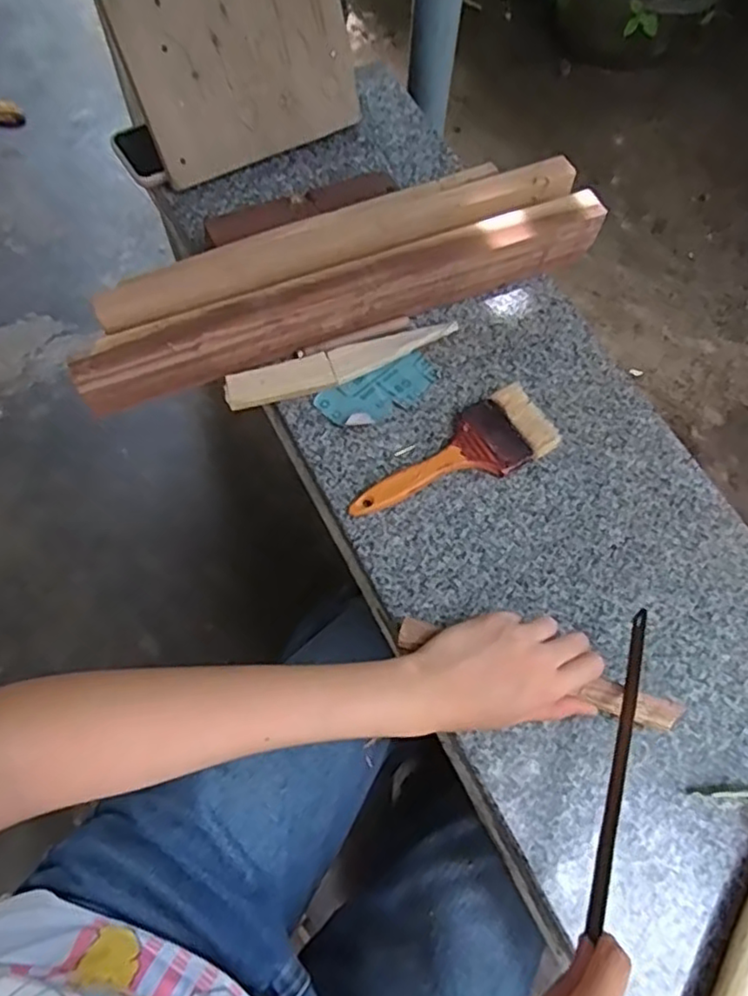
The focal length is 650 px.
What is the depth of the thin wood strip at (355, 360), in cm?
57.3
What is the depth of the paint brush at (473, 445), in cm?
54.2
